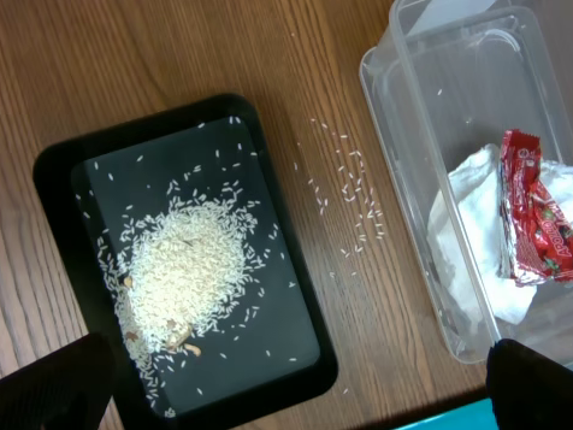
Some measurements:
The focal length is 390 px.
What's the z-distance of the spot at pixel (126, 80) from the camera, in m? 0.360
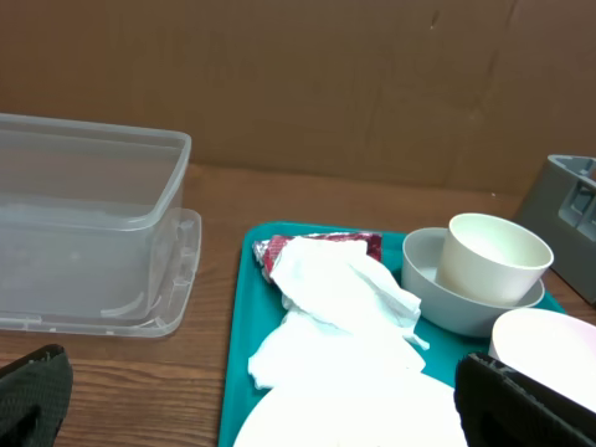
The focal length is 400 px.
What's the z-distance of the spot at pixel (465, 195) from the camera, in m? 0.644
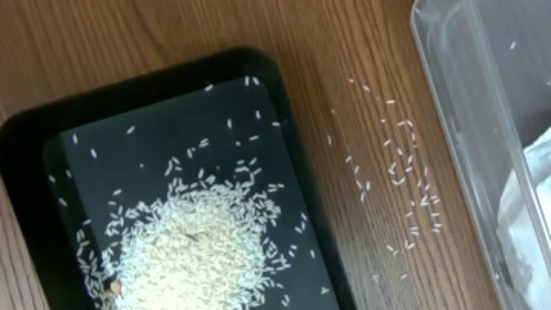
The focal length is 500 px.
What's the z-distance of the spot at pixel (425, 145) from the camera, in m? 0.370
